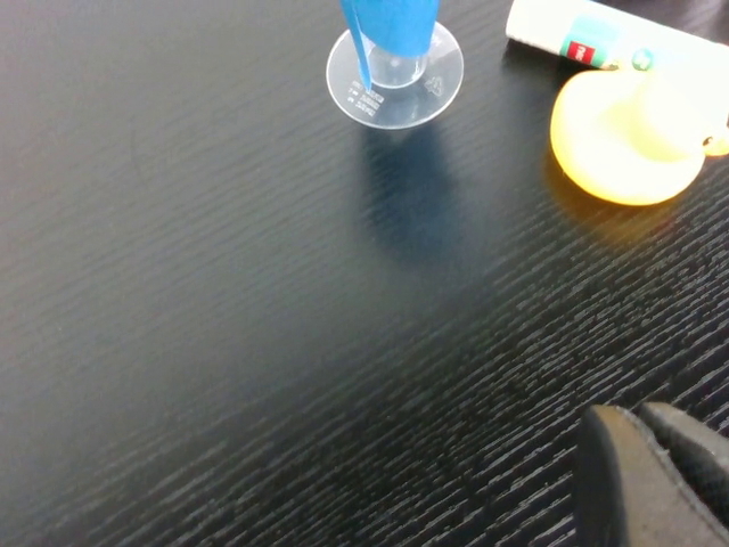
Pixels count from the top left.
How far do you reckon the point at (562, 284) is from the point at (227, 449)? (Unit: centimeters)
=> roughly 12 cm
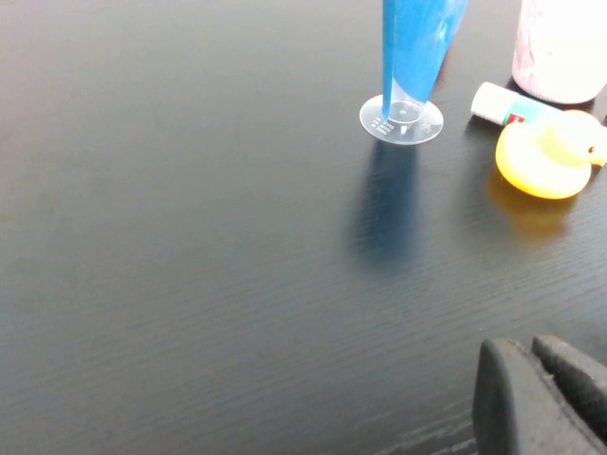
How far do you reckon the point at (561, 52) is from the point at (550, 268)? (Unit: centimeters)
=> roughly 15 cm
